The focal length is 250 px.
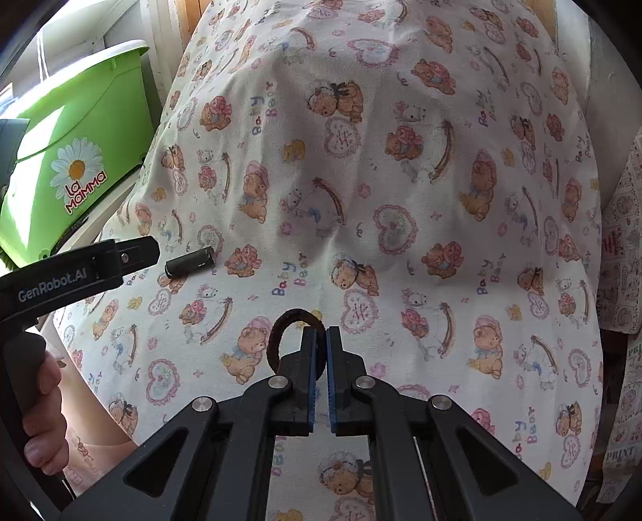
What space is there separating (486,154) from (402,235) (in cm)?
8.7

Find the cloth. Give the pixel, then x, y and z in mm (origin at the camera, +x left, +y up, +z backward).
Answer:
(401, 199), at (-55, 48, -158)

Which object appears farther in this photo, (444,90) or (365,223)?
(365,223)

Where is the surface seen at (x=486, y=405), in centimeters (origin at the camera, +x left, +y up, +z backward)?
(-10.1, -8.3, -10.8)

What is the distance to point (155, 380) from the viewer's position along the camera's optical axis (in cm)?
13.7

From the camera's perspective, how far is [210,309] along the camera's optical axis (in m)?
0.176

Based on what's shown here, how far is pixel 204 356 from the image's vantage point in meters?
0.151

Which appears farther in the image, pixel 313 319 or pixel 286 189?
pixel 286 189

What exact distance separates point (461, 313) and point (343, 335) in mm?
88

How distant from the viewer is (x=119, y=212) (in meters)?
0.234

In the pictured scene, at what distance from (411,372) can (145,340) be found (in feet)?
0.650

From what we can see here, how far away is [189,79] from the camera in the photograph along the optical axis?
22.9 centimetres

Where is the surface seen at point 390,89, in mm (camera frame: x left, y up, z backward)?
(-43, 111, -117)

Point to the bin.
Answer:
(76,168)

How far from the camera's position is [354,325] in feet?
0.509

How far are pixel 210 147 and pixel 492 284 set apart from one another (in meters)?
0.259

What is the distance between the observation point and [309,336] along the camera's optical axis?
110 mm

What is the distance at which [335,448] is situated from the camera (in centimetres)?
11.0

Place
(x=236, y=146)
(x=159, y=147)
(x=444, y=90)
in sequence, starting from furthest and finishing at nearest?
(x=159, y=147) > (x=236, y=146) > (x=444, y=90)
